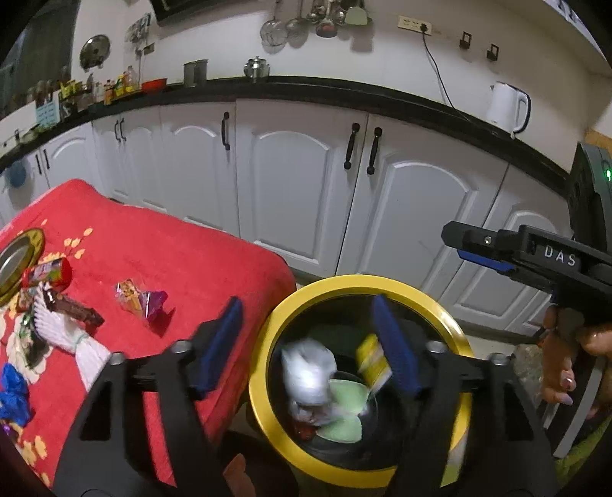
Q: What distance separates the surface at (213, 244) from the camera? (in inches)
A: ~10.4in
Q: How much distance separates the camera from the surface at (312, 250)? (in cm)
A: ~81.6cm
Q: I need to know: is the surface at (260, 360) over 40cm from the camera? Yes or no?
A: No
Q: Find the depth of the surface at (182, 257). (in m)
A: ~0.236m
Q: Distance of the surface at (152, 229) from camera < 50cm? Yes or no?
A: Yes
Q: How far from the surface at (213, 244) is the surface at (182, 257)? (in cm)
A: ~4.2cm
